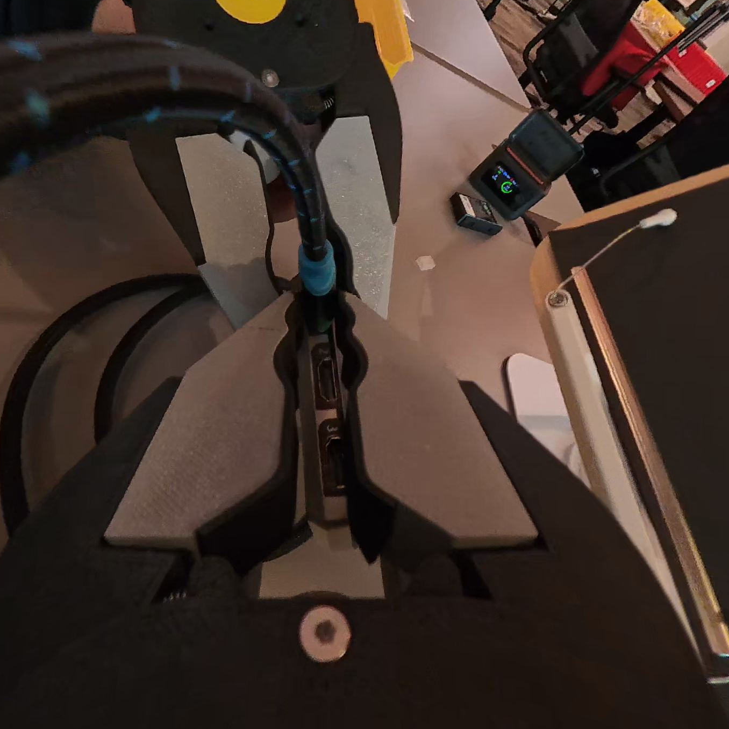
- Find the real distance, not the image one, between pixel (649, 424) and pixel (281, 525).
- 0.250 m.
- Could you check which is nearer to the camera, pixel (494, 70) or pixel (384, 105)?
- Pixel (384, 105).
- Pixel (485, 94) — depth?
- 0.670 m.
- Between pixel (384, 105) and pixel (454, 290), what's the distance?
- 0.257 m.
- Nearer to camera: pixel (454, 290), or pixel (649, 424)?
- Pixel (649, 424).
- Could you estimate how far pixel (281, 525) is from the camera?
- 0.074 m.
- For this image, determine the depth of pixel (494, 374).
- 0.379 m.
